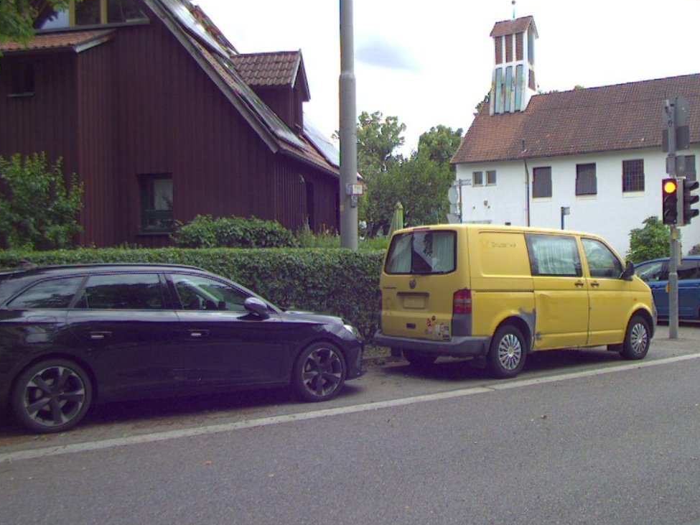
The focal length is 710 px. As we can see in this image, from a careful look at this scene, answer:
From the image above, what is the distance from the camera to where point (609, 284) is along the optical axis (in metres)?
10.6

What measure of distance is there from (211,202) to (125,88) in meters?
3.36

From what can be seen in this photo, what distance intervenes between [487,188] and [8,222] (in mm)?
44523

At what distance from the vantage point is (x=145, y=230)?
16.6 metres

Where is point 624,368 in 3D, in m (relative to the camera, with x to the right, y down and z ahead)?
(3.68, 1.36, 9.44)

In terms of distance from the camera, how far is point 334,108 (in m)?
12.8

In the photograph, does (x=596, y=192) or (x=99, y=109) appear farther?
(x=596, y=192)

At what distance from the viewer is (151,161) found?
1652cm

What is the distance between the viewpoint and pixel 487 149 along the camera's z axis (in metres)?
54.5

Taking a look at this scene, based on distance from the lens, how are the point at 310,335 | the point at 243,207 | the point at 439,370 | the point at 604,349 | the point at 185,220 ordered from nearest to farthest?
1. the point at 310,335
2. the point at 439,370
3. the point at 604,349
4. the point at 185,220
5. the point at 243,207

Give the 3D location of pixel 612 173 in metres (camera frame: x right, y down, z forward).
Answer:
(18.62, -6.07, 49.83)

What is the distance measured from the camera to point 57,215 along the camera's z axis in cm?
1427

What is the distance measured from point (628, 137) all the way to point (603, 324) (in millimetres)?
41996

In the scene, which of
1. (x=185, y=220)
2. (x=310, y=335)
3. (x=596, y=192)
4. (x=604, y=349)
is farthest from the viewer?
(x=596, y=192)

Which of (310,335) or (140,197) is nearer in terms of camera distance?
(310,335)

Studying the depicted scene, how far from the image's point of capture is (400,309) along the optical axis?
372 inches

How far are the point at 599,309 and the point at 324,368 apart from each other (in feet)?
16.0

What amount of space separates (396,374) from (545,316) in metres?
2.26

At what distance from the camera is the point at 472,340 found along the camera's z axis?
8.82 metres

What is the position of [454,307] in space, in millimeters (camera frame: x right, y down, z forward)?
(1315, 540, 8838)

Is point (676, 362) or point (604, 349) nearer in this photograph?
point (676, 362)

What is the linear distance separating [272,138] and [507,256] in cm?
773

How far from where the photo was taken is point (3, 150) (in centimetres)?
1577
